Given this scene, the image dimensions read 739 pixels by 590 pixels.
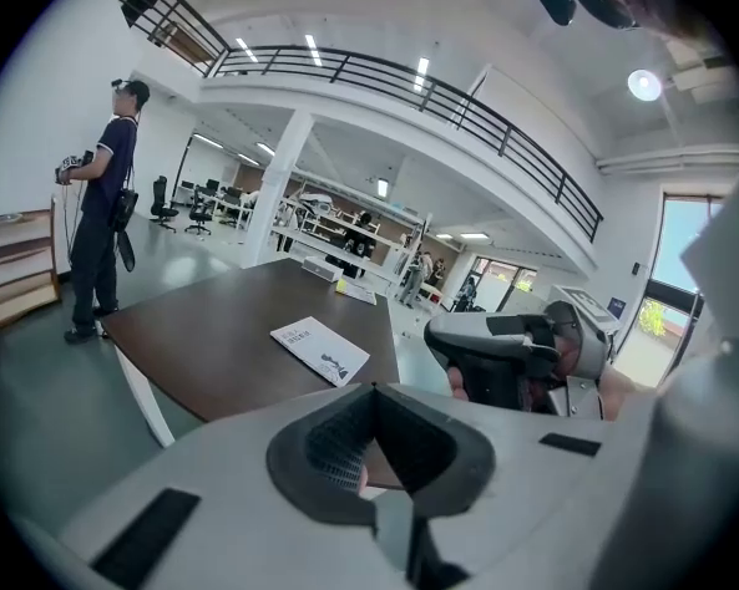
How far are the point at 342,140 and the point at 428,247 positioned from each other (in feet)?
12.242

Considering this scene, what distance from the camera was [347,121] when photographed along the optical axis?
6.375 feet

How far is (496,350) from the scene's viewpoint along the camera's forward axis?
126 millimetres

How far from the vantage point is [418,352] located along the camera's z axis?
301.4cm

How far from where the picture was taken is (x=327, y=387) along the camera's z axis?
45.1 centimetres

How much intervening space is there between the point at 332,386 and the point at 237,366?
24.1 centimetres

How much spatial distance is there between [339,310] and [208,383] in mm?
640

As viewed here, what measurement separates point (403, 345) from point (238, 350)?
2.849 meters

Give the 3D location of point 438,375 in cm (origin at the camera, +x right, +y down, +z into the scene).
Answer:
(101.2, 119.3, 256.9)

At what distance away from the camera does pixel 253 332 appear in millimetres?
506

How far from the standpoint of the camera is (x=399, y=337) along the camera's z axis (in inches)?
127.06

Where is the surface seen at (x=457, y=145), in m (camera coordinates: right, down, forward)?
(1.155, -1.961, 1.922)

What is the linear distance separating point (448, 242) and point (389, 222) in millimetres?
1948

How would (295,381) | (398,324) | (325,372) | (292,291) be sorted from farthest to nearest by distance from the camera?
(398,324)
(292,291)
(325,372)
(295,381)

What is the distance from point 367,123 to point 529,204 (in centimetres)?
259.3

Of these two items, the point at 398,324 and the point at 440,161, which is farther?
the point at 398,324

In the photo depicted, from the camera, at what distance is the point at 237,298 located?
620mm

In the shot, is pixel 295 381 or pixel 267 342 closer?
pixel 295 381

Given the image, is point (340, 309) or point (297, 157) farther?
point (297, 157)

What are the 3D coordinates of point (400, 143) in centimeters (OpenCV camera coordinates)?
(40.9, -199.3, 205.2)

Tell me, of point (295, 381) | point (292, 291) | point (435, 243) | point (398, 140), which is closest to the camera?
point (295, 381)

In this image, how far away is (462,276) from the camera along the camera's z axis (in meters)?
5.286

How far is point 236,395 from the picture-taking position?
31.5 cm
